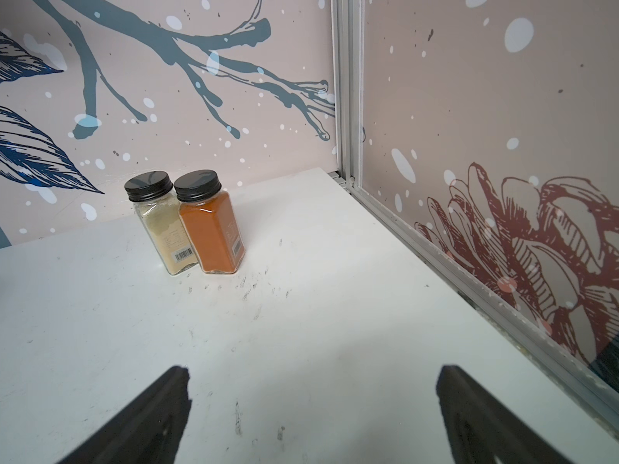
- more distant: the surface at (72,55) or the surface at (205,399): The surface at (72,55)
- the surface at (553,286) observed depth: 25.7 cm
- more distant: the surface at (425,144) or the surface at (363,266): The surface at (425,144)
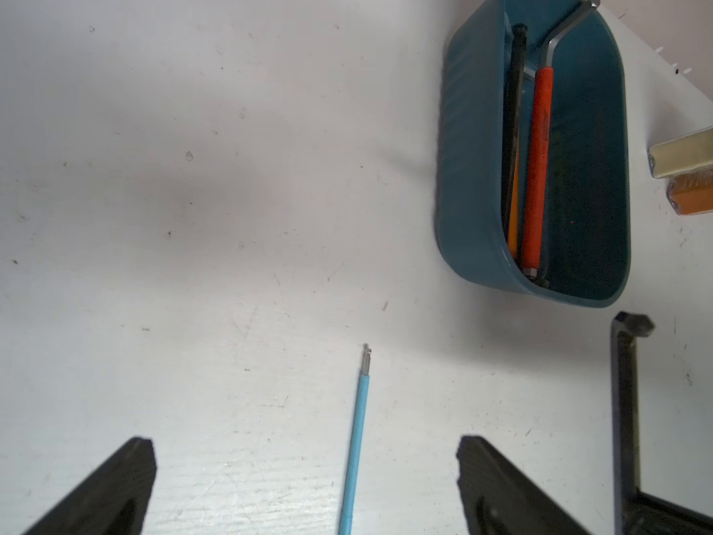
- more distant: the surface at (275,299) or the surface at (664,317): The surface at (664,317)
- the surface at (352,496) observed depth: 22.7 cm
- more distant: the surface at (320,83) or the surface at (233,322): The surface at (320,83)
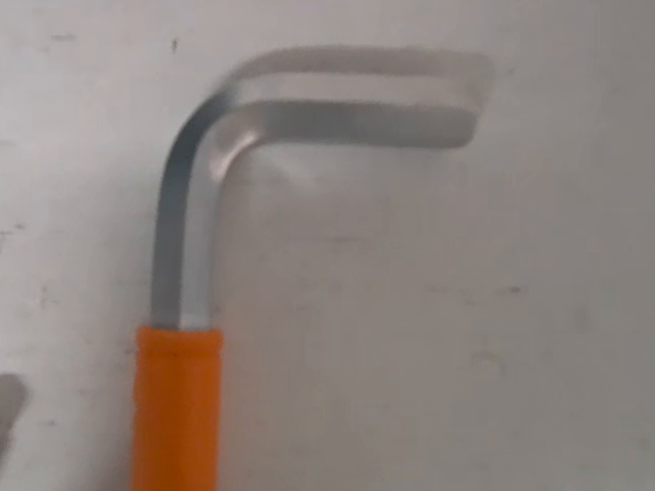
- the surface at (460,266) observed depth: 9.8 cm
